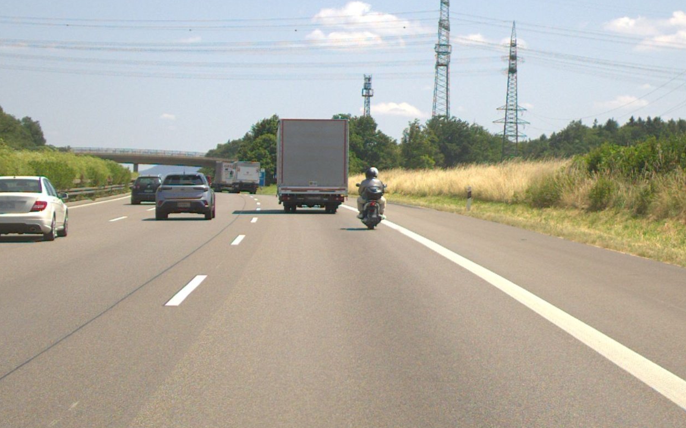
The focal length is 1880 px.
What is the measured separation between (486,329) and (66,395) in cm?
601

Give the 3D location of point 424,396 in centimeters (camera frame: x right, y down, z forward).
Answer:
(54, 121, 1255)

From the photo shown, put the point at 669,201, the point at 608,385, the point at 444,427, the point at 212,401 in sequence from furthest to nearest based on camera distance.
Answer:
the point at 669,201, the point at 608,385, the point at 212,401, the point at 444,427

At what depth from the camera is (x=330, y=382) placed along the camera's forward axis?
13455 millimetres

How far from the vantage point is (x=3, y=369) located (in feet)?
46.8

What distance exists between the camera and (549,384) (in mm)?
13474

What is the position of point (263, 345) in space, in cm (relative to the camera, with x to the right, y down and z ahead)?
(-68, 113, 1629)

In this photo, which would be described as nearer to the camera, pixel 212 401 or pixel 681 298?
pixel 212 401

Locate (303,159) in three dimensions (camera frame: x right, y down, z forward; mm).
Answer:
(-1427, -1949, 68253)

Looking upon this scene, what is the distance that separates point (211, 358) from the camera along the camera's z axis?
1499 cm

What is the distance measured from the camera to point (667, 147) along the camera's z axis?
5916cm

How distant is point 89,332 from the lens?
680 inches

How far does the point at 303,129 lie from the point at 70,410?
56423mm

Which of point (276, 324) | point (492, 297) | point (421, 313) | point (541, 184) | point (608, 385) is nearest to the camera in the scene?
point (608, 385)

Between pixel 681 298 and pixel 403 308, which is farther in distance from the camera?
pixel 681 298

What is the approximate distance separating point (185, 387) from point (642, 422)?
3333mm

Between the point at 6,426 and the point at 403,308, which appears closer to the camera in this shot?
the point at 6,426

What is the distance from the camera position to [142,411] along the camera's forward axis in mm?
11852

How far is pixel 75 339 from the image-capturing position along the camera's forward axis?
16678 millimetres

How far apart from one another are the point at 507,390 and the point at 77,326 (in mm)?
6265

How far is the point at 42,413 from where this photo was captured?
38.1 ft

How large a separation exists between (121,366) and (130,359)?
54cm

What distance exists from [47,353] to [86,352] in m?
0.36
